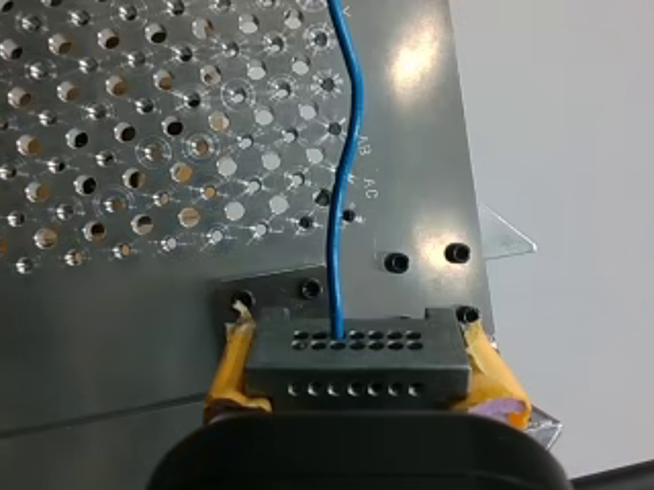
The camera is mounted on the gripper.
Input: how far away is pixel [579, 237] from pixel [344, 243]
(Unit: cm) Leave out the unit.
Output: 12.5
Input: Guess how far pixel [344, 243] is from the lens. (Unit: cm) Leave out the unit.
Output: 28.2
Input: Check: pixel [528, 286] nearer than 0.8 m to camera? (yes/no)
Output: yes
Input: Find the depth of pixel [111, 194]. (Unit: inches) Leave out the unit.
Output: 10.7
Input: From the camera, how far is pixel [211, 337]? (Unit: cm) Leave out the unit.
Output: 27.5
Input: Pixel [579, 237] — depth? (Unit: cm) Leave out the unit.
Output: 31.3
